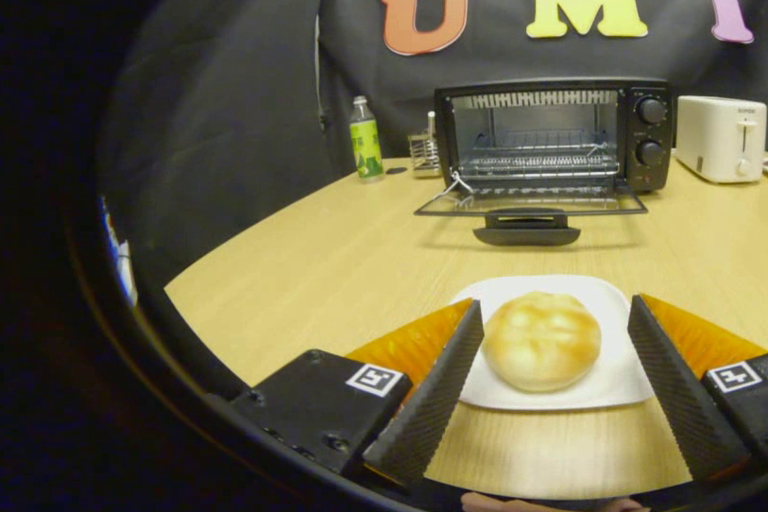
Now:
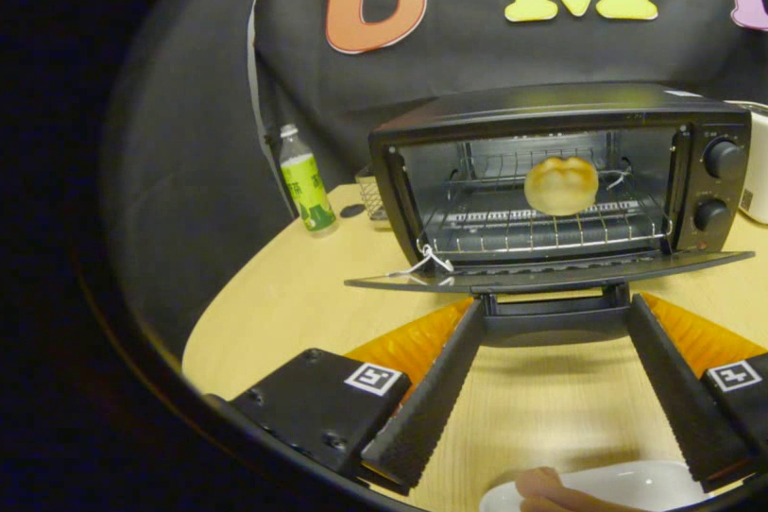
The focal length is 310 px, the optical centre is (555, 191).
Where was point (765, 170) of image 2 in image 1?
[709, 138]
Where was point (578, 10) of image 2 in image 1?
[583, 29]
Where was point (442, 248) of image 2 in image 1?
[466, 176]
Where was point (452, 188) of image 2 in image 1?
[478, 144]
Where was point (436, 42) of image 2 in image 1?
[474, 51]
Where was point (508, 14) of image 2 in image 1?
[529, 32]
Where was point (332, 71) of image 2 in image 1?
[388, 67]
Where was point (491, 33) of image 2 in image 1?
[516, 46]
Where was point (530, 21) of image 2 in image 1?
[545, 37]
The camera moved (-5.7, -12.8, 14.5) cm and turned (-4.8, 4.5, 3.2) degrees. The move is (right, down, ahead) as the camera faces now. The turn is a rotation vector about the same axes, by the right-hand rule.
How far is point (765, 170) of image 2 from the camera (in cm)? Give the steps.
Same point in image 1: (709, 138)
Lens distortion: too large to triangulate
Depth by eye ≈ 33.5 cm
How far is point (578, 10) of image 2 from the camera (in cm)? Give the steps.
Same point in image 1: (583, 29)
Lens distortion: too large to triangulate
Depth by eye ≈ 54.8 cm
